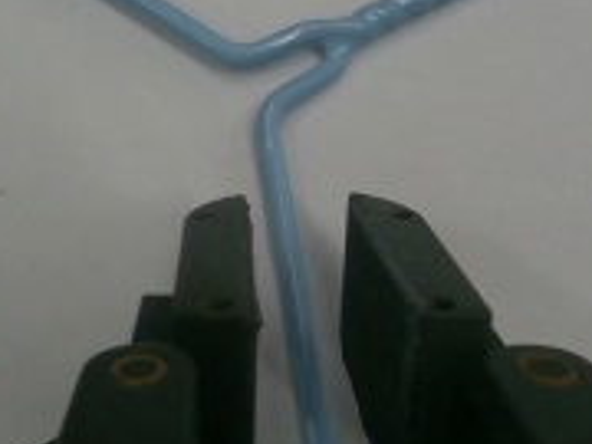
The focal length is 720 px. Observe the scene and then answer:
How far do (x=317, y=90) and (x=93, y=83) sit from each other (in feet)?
0.13

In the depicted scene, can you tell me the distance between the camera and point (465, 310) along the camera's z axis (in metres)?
0.07

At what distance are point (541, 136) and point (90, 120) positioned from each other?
78mm

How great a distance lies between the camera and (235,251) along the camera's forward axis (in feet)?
0.29

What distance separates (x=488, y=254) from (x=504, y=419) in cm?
5.6

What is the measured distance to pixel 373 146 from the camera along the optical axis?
125 millimetres

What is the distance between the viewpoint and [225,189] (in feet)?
0.40

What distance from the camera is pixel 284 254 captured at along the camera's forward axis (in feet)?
0.39

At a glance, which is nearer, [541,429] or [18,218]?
[541,429]

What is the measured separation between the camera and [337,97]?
12.7 centimetres

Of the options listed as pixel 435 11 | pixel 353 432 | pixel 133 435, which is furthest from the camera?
pixel 435 11

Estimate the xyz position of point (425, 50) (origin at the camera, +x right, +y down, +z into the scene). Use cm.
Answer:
(2.3, -3.1, 13.0)

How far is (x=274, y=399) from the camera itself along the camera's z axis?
0.368 ft

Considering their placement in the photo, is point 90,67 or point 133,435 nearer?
point 133,435

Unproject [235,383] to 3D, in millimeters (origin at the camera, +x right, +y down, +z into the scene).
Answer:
(-7, 17, 76)

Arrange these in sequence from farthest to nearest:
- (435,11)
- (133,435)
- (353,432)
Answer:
(435,11) → (353,432) → (133,435)

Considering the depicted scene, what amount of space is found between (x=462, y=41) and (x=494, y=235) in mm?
36

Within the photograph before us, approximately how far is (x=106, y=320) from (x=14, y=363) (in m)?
0.02

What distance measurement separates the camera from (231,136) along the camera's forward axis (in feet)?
0.41

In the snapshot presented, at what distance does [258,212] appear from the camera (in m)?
0.12

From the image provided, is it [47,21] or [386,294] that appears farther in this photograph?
[47,21]

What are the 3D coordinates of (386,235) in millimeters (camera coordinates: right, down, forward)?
(11, 2, 89)

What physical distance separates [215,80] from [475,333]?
0.238ft
